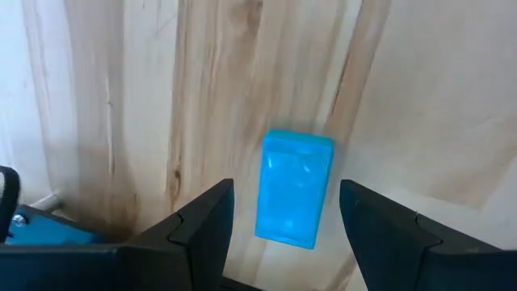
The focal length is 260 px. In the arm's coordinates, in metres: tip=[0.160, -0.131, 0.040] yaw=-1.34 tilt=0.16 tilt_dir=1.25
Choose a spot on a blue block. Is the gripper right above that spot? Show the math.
Blue block: at (296, 153)
Spot straight below the gripper: (287, 166)
Offset right in the picture ≈ 0.005 m
Offset up in the picture ≈ 0.008 m
Picture right, in the arm's axes = (cos(yaw), sin(yaw)) = (cos(-1.34), sin(-1.34)) = (0.229, -0.973)
Picture up, in the arm's axes = (-sin(yaw), cos(yaw)) = (0.973, 0.229)
Move = offset right × picture right + offset up × picture up = 0.005 × (0.229, -0.973) + 0.008 × (0.973, 0.229) = (0.009, -0.003) m
New position = tip + move = (0.160, -0.131) + (0.009, -0.003) = (0.169, -0.134) m
Distance to move = √(0.009² + (-0.003)²) = 0.009 m
Lined up (within 0.02 m)? 0.009 < 0.02, so yes
